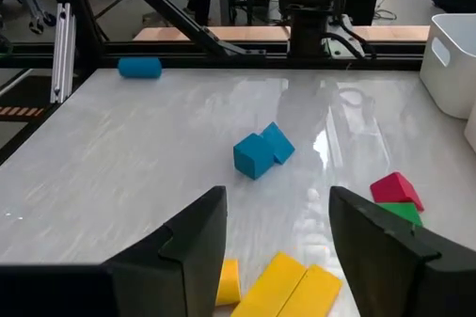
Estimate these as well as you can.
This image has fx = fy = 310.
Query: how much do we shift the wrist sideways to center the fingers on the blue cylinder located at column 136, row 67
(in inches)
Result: left 7.3
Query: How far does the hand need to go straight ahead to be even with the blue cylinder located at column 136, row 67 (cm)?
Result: 39.1
